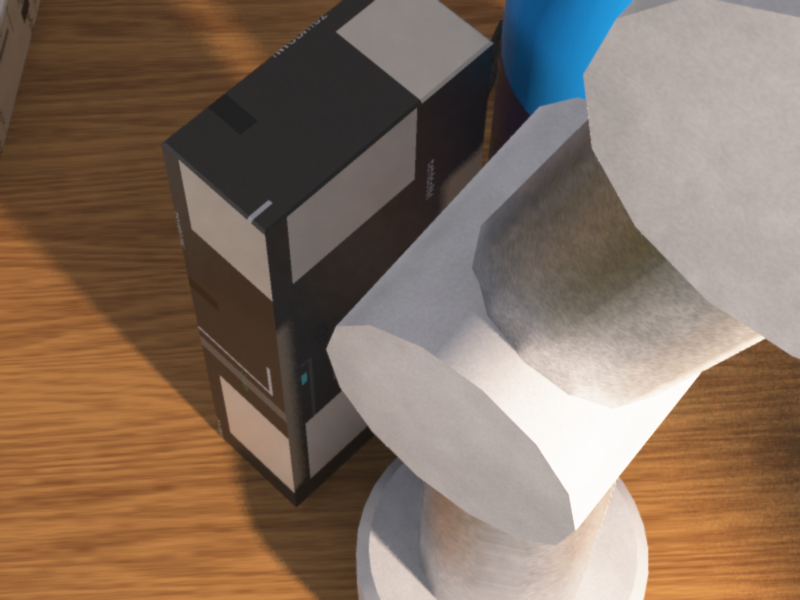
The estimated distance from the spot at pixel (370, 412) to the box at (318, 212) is 0.056 m.
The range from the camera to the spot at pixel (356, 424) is 0.554 m.
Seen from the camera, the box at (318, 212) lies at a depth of 0.419 m.
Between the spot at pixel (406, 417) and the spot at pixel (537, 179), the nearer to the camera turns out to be the spot at pixel (537, 179).
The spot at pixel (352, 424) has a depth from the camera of 0.551 m.
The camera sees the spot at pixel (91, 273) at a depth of 0.607 m.
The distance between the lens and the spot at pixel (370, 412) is 0.394 m.
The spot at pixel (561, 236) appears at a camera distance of 0.308 m.
